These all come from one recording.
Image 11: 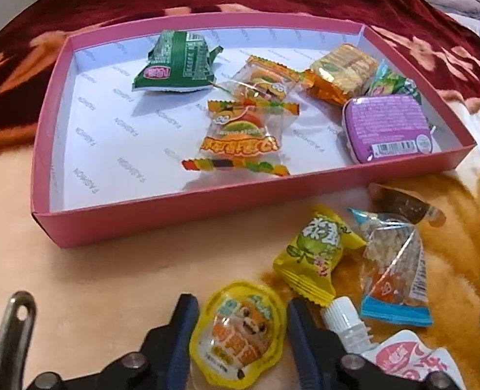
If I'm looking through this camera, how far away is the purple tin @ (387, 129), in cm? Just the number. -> 16.4
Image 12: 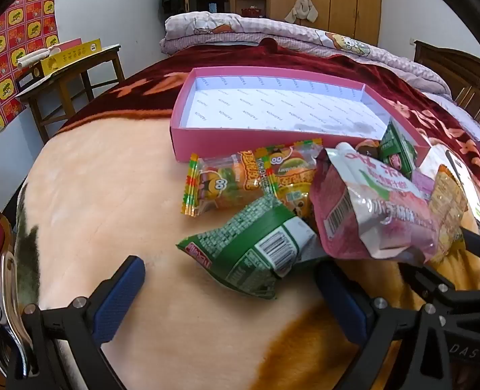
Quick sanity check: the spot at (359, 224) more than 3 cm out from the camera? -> Yes.
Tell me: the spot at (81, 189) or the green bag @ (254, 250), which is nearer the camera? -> green bag @ (254, 250)
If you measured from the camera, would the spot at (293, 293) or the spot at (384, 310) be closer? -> spot at (384, 310)
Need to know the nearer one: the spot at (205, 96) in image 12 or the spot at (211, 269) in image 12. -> spot at (211, 269) in image 12
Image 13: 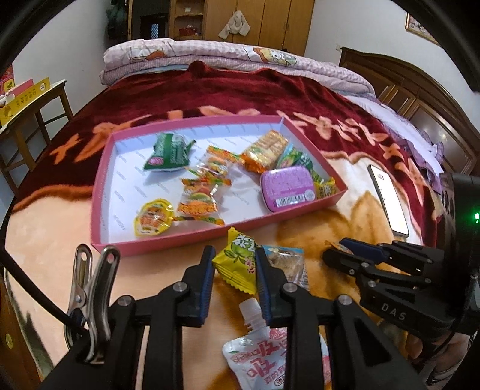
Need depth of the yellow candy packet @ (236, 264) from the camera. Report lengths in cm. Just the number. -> 10.4
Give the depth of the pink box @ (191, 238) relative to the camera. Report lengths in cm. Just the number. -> 14.8
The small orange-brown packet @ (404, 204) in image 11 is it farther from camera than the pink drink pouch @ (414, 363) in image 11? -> Yes.
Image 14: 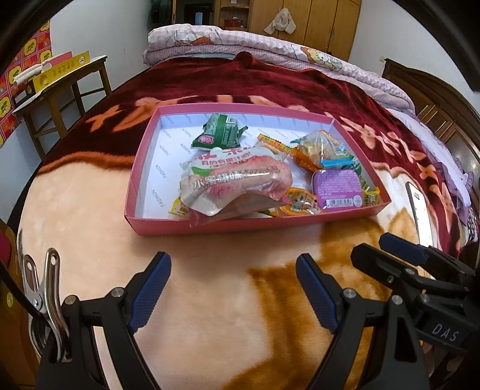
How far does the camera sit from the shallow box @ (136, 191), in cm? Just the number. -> 14.6
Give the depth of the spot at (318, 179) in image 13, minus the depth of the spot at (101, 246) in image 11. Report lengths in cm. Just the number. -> 9.6
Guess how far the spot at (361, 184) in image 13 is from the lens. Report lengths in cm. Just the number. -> 25.7
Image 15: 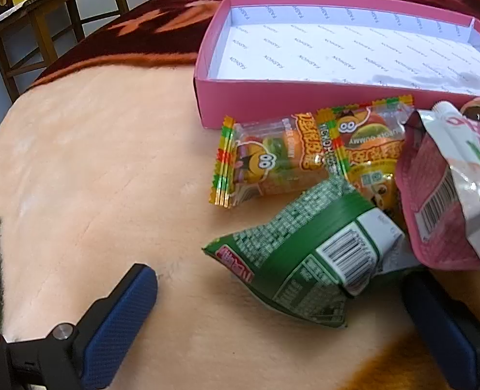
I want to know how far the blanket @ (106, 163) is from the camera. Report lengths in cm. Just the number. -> 16.2
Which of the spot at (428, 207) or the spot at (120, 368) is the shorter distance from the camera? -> spot at (428, 207)
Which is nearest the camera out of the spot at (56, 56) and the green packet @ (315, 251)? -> green packet @ (315, 251)
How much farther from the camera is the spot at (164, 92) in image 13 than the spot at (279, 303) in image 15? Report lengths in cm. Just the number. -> 31.6
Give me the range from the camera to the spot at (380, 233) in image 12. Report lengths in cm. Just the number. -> 6.6
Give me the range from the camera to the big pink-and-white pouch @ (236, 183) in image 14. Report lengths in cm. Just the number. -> 10.3
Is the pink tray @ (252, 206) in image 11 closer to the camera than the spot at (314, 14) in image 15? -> Yes.
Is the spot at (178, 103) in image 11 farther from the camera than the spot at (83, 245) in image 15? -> Yes.
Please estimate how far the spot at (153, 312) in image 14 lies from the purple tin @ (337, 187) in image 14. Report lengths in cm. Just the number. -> 19.9
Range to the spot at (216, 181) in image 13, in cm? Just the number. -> 18.2
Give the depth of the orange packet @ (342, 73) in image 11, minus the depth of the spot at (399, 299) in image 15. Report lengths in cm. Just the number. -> 10.1
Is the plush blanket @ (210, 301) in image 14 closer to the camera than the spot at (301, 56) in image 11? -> Yes.
